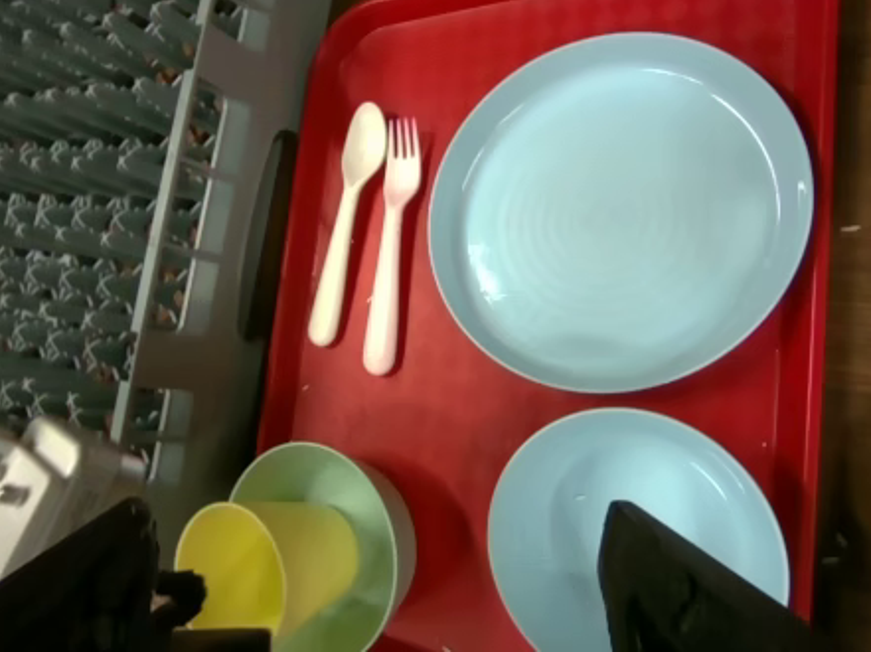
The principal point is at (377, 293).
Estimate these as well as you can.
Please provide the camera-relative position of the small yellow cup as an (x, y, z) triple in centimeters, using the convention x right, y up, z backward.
[-4.1, -13.2, -31.1]
